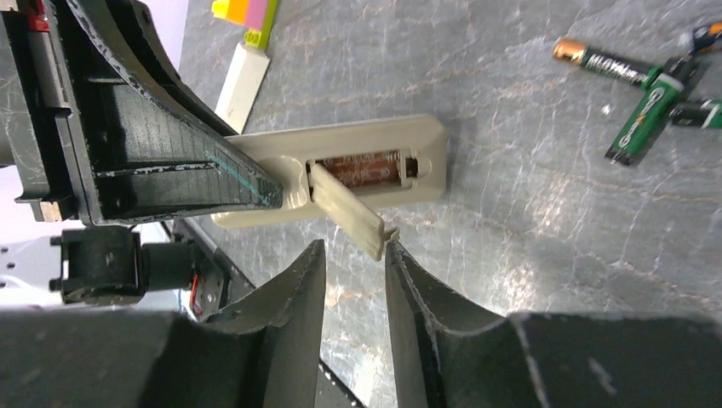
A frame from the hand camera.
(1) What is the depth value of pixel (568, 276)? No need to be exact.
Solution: 17cm.
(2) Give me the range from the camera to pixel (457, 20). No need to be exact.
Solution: 22cm.
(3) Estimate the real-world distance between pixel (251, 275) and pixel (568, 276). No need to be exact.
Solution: 31cm.
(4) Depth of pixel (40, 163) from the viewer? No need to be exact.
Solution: 15cm.
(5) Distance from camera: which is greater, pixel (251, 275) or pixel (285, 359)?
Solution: Pixel (251, 275).
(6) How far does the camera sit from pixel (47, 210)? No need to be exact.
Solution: 15cm.
